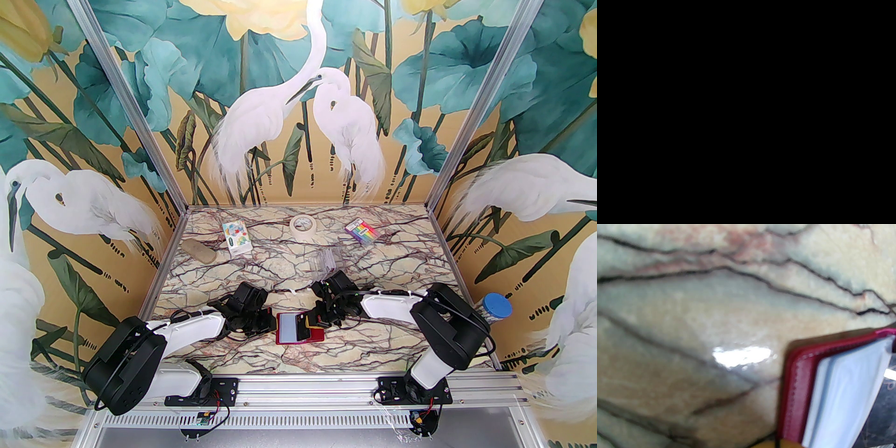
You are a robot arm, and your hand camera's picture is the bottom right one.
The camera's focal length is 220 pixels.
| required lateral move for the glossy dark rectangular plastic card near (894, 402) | right |
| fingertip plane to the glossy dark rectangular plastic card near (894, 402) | 2.5 centimeters |
